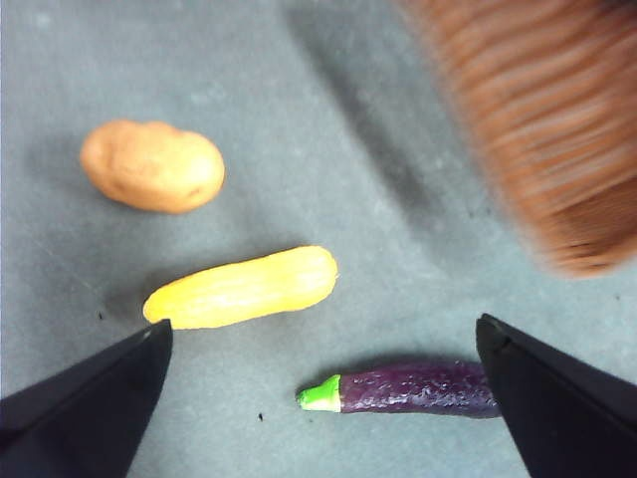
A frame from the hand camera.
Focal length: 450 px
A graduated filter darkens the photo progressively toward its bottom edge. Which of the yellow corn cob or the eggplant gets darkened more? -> The eggplant.
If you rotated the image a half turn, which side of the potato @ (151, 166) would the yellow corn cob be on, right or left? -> Left.
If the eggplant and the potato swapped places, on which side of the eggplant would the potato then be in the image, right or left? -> Right.
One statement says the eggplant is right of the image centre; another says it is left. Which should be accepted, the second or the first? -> The first.
